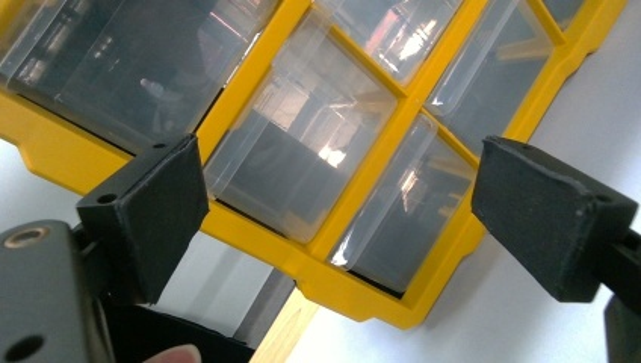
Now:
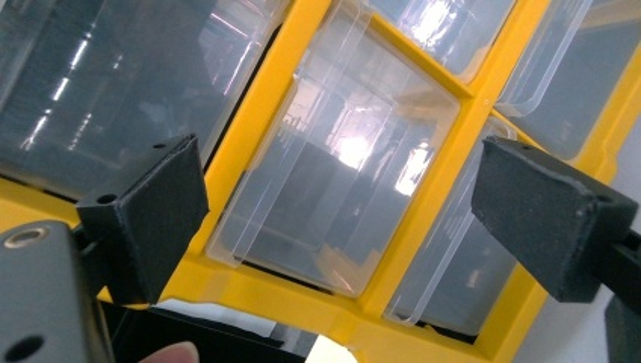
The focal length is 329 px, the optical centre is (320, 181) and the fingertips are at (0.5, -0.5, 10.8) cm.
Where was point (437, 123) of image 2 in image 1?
[379, 115]
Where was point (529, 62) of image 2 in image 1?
[451, 75]
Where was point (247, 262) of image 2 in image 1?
[221, 201]
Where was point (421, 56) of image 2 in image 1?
[370, 63]
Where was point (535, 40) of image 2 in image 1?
[457, 59]
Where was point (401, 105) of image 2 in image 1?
[353, 99]
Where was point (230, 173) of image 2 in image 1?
[216, 132]
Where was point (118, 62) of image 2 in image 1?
[125, 46]
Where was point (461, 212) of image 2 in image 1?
[392, 185]
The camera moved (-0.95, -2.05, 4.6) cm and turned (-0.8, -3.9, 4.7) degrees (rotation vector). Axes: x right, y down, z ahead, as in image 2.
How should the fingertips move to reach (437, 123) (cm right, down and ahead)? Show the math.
Match in image 1: (379, 115)
Lens distortion: small
With the camera's turn undone = (379, 115) rotated by (0.8, 3.9, -4.7) degrees = (397, 104)
Disparity in x = 397 - 437 = -40 px
Pixels from centre = 397 - 320 = 77 px
Depth = (focal length * move right - pixels from centre * move ahead) / disparity = (329 * (-0.95) - 77 * 4.6) / (-40) = (-312.55 - 354.2) / (-40) = -666.75 / (-40) = 16.7 cm
Right of the camera = (x - centre x) * depth / focal length = (437 - 320) * 16.7 / 329 = 5.9 cm
Down from the camera = (y - centre y) * depth / focal length = (123 - 181) * 16.7 / 329 = -2.9 cm
From the fingertips = (right, down, depth) - fingertips = (5.9, -2.9, 16.7) - (0.5, -0.5, 10.8) = (5.4, -2.4, 5.9) cm
Is that point where the fingertips would close? no
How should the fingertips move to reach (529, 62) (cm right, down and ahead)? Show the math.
Match in image 1: (451, 75)
Lens distortion: small
With the camera's turn undone = (451, 75) rotated by (0.8, 3.9, -4.7) degrees = (469, 55)
Disparity in x = 469 - 529 = -60 px
Pixels from centre = 469 - 320 = 149 px
Depth = (focal length * move right - pixels from centre * move ahead) / disparity = (329 * (-0.95) - 149 * 4.6) / (-60) = (-312.55 - 685.4) / (-60) = -997.95 / (-60) = 16.6 cm
Right of the camera ~ 10.7 cm
Down from the camera ~ -6.1 cm
From the fingertips = (right, down, depth) - fingertips = (10.7, -6.1, 16.6) - (0.5, -0.5, 10.8) = (10.2, -5.6, 5.8) cm
Is that point where the fingertips would close? no
